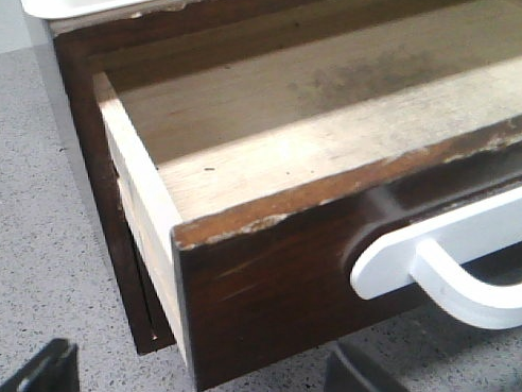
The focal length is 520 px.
1. Toward the white handle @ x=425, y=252: must the drawer @ x=286, y=137 shift left or right in the frame?
right
2. Using the drawer @ x=286, y=137 as the anchor, which vertical direction in the image is the white handle? Answer up or down.
down
3. In comparison to the drawer @ x=286, y=137, how is the white handle placed relative to the camera: closer or farther?
closer
